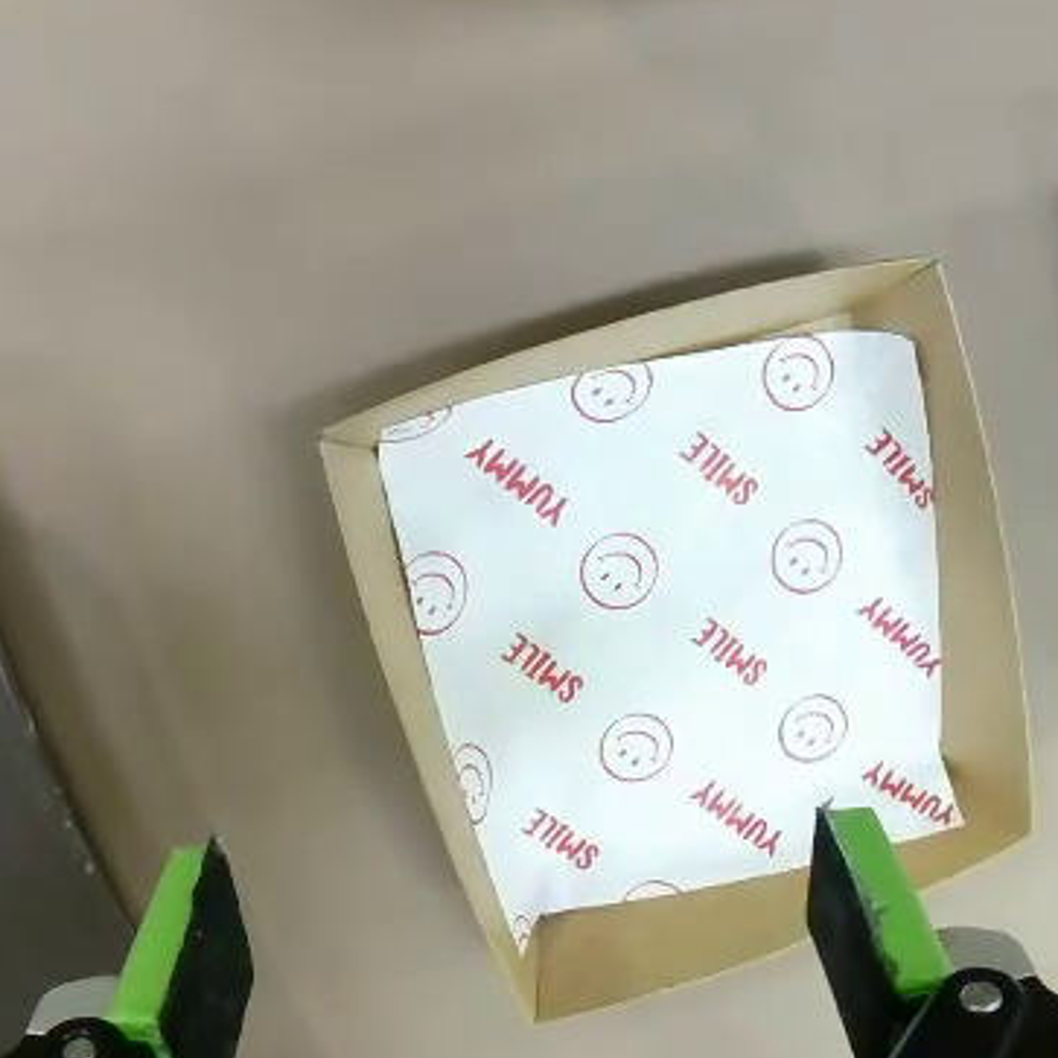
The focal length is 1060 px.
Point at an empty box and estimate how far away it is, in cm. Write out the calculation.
Position in the image: (674, 633)
Edge pixels: (404, 726), (1002, 547)
Apparent span = √((1002 - 404)² + (726 - 547)²) = 624 px
True span ≈ 13.6 cm
Depth = focal length · true span / apparent span = 1060 · 13.6 / 624 = 23.1 cm
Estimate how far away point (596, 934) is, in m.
0.245
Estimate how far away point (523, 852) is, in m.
0.247
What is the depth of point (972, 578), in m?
0.231
